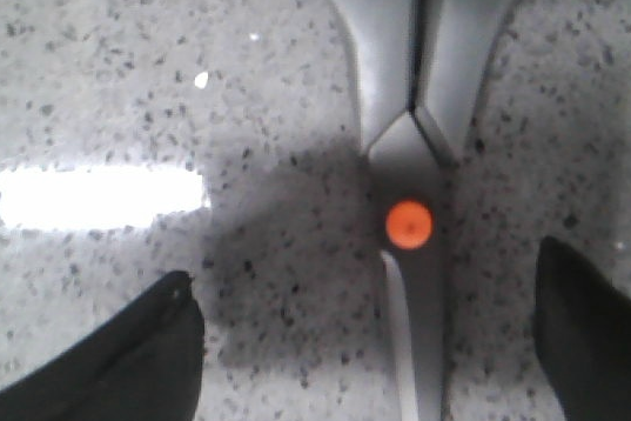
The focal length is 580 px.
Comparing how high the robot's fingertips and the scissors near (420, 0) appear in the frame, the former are lower.
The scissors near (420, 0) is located 63 millimetres from the end effector's fingertips.
